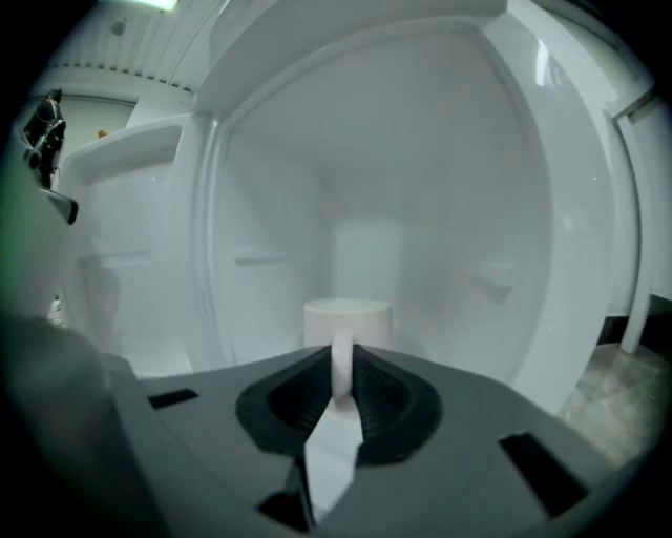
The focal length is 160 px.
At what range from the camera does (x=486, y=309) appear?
11.11 inches

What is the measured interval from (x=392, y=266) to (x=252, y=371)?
327 millimetres

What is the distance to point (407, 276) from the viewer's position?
336mm

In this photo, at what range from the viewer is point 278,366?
0.235ft

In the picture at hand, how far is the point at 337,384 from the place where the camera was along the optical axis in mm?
97

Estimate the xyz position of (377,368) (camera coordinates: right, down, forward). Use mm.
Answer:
(19, 51, 72)

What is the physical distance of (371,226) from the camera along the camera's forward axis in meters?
0.352

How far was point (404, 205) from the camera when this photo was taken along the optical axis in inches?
12.80

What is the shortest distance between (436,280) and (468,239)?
0.118 meters

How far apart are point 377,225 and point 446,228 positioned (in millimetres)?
155

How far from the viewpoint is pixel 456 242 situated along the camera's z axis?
30.1cm

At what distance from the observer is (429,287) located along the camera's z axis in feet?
1.058

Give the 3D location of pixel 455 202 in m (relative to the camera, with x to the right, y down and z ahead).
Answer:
(0.254, -0.144, 0.293)

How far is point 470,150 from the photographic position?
0.254 metres

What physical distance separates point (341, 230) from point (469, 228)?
29.4 centimetres

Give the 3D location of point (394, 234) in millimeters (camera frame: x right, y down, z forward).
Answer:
(120, -72, 339)
